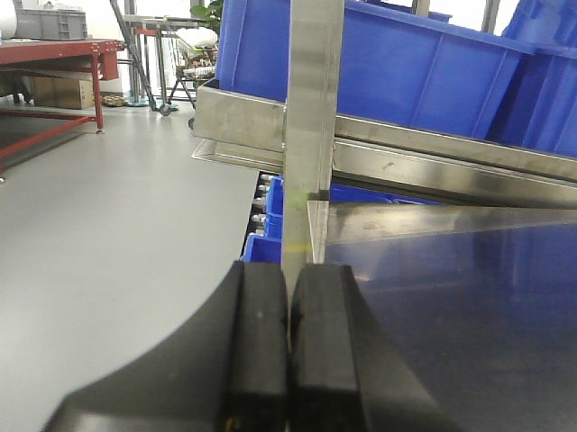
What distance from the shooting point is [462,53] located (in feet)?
2.152

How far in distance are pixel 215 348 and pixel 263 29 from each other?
0.619m

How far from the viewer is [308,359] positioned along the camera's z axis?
0.079 meters

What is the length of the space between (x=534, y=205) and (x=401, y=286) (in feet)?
1.124

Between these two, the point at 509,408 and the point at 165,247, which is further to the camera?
the point at 165,247

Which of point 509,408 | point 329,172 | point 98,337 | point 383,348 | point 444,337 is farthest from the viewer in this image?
point 98,337

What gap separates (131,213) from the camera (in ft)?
7.305

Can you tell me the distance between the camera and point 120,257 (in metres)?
1.805

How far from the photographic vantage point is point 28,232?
198.9 centimetres

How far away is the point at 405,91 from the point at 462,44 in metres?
0.100

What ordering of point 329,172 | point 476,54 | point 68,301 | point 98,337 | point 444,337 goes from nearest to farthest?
point 444,337, point 329,172, point 476,54, point 98,337, point 68,301

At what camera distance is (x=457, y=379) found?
27.6 cm

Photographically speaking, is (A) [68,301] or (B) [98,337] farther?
(A) [68,301]

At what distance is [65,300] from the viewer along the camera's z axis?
151.9 centimetres

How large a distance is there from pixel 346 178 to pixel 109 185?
2248 millimetres

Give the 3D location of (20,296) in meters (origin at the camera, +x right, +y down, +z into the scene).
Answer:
(-0.882, 0.341, 1.533)

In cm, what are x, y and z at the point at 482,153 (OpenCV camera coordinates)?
(27.8, -5.9, 61.3)

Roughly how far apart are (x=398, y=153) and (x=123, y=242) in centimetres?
159.9

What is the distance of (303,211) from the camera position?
0.594 m

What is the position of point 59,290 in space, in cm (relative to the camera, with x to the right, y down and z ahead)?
(-76.8, 32.9, 157.7)

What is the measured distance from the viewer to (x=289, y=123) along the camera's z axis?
0.555m

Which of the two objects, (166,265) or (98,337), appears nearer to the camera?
(98,337)

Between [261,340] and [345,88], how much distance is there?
63.4 cm
